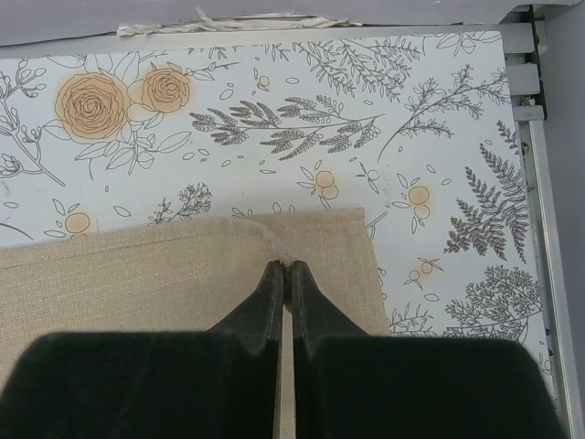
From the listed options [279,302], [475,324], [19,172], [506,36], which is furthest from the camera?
[506,36]

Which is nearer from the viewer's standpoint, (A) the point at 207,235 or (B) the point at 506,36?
(A) the point at 207,235

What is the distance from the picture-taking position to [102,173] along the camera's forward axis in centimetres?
19.6

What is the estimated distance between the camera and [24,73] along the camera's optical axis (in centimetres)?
19.5

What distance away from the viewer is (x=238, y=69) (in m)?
0.209

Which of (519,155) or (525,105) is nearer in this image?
(519,155)

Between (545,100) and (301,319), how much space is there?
265 millimetres

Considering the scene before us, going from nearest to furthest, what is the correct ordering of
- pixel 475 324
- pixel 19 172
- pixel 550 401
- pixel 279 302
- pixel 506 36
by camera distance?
pixel 550 401, pixel 279 302, pixel 19 172, pixel 475 324, pixel 506 36

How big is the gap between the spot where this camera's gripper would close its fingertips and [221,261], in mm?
60

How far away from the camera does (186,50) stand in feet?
0.676

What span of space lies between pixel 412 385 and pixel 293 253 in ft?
0.556

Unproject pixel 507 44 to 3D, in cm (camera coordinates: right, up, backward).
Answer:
(14.8, 12.3, -24.4)

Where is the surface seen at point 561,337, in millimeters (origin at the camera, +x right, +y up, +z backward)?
(176, -75, -232)

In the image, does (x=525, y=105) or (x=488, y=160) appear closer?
(x=488, y=160)

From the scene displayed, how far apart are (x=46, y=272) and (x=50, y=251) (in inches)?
0.43

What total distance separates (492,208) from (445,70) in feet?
0.298

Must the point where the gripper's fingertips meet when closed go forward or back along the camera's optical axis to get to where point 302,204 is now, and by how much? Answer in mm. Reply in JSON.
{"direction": "forward", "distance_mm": 58}

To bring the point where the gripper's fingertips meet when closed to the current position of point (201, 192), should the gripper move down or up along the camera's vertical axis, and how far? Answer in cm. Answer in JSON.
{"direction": "up", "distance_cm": 3.6}

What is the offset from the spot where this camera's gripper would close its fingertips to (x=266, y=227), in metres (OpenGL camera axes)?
(-0.013, 0.017, -0.052)

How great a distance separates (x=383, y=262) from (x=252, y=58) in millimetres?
142

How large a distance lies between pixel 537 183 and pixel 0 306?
0.332m

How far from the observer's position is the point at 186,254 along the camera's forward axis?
19.6 centimetres

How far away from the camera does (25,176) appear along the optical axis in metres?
0.192

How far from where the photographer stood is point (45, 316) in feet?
0.614

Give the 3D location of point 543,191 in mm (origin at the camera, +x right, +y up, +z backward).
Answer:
(171, 22, -242)

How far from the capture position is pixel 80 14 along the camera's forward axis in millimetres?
196

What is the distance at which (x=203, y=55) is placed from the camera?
0.678 ft
